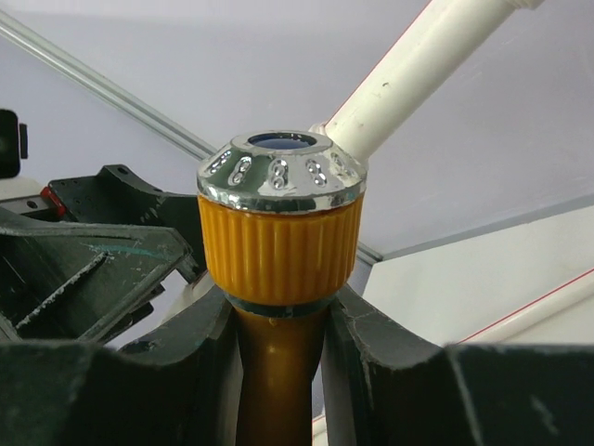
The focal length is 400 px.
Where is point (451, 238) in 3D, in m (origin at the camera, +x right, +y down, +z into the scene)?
(0.281, 0.028, 0.737)

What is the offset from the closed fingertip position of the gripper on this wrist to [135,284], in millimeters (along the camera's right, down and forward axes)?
(-60, 8, 12)

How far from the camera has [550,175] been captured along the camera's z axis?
543 millimetres

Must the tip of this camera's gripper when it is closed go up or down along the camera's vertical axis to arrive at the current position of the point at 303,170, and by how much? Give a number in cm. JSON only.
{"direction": "up", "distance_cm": 2.7}

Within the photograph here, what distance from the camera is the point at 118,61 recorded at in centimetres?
72.8

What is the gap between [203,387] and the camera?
0.060 m

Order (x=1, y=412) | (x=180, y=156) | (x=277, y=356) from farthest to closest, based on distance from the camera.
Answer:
1. (x=180, y=156)
2. (x=277, y=356)
3. (x=1, y=412)

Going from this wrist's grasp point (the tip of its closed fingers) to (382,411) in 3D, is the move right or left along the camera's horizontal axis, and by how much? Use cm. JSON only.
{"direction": "right", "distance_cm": 1.7}

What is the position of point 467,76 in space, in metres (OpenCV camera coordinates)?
(0.199, -0.171, 0.473)

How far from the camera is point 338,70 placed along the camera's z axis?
0.542m

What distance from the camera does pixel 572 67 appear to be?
41.6 centimetres

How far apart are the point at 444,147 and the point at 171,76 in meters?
0.474

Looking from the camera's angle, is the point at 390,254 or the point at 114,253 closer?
the point at 114,253

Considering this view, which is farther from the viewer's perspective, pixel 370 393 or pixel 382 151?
pixel 382 151

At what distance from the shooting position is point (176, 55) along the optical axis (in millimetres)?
649

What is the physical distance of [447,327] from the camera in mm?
612

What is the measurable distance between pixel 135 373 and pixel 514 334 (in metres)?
0.549

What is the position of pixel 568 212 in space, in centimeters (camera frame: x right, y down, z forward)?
(36.0, -1.4, 53.7)

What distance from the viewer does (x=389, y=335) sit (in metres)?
0.081

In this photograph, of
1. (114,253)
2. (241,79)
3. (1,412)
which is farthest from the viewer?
(241,79)

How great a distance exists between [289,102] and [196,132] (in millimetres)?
272

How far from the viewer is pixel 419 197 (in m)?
0.699

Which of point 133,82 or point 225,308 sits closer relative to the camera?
point 225,308

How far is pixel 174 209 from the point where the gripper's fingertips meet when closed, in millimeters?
133

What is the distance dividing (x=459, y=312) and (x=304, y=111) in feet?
1.273

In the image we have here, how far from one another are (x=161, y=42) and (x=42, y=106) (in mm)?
296

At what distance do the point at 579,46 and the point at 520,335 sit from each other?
324 millimetres
